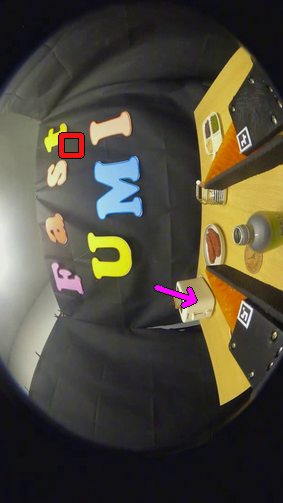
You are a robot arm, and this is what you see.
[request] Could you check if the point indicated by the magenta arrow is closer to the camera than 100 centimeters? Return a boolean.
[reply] true
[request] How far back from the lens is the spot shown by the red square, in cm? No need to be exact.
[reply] 68 centimeters
